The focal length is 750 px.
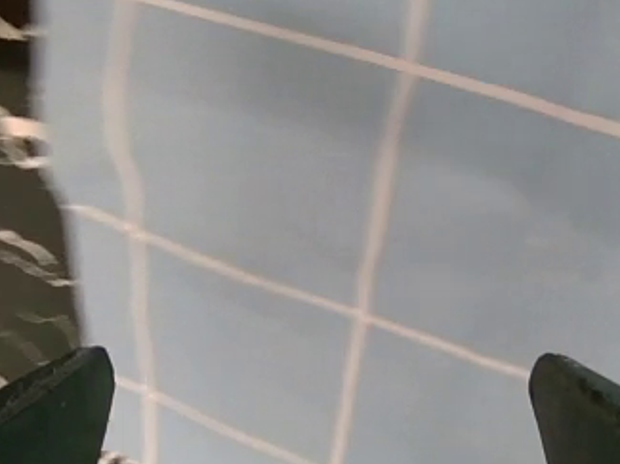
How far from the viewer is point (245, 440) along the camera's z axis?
28.8 centimetres

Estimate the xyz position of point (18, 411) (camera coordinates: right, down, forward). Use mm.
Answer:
(-42, 26, 106)

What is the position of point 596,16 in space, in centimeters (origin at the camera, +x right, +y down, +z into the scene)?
(6.0, -4.5, 15.7)

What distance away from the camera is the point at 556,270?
0.628 feet

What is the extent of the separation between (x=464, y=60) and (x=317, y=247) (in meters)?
0.074

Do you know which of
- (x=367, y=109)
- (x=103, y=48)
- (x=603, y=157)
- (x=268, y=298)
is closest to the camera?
(x=603, y=157)

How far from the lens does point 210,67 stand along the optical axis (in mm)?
208

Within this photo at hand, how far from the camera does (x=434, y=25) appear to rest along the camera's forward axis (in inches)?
6.85

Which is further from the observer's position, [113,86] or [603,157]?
[113,86]

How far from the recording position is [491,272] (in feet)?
0.656

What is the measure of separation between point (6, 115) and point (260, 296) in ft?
0.350

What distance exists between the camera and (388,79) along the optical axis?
186 mm

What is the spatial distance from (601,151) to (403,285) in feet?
0.227

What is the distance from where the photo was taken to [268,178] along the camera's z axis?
218 mm

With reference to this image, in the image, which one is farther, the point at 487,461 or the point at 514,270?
the point at 487,461

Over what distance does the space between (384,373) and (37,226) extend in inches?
5.55

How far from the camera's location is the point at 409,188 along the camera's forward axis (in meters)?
0.199

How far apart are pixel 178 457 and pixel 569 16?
0.240 m

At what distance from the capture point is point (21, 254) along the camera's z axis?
0.294m

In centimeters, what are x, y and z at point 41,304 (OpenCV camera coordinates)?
(-10.9, 3.0, 30.5)

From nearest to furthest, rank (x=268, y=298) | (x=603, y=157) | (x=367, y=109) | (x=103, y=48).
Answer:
(x=603, y=157) → (x=367, y=109) → (x=103, y=48) → (x=268, y=298)

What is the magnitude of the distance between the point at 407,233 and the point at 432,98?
0.133 feet
